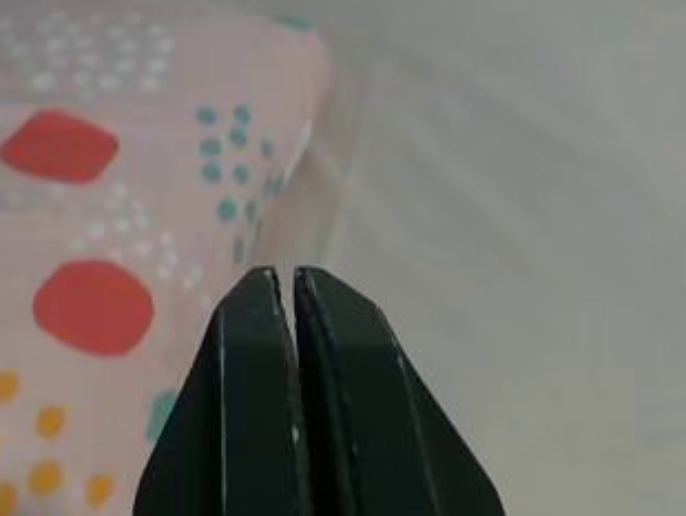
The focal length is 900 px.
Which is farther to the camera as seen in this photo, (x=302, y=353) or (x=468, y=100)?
(x=468, y=100)

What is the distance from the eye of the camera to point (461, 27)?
0.802 m

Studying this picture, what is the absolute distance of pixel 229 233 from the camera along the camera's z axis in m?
0.523

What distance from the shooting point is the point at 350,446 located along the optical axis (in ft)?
0.257

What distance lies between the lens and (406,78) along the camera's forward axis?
75.1 cm

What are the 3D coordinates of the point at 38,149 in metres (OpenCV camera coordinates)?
(-0.170, -0.060, 0.483)

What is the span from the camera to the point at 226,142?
551 millimetres

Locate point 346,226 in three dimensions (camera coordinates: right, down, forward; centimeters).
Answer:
(0.0, -2.1, 62.1)

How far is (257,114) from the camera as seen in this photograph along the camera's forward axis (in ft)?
1.926

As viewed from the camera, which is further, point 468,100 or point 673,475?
point 468,100

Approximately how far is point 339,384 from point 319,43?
0.625 meters

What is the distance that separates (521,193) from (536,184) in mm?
17

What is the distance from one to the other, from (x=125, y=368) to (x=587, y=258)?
1.053 ft

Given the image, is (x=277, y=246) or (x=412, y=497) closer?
(x=412, y=497)

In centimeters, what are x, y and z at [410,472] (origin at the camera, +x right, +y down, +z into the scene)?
(0.5, 1.7, 7.7)

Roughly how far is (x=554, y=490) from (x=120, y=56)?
0.362 meters

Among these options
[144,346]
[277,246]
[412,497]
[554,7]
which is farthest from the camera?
[554,7]

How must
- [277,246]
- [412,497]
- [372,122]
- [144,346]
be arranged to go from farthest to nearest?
1. [372,122]
2. [277,246]
3. [144,346]
4. [412,497]

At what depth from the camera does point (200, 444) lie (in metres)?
0.079

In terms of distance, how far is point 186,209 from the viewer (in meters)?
0.502

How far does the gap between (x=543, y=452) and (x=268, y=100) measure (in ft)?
0.906

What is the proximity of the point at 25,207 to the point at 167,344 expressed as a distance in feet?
0.335

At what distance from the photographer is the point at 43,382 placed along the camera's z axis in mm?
392
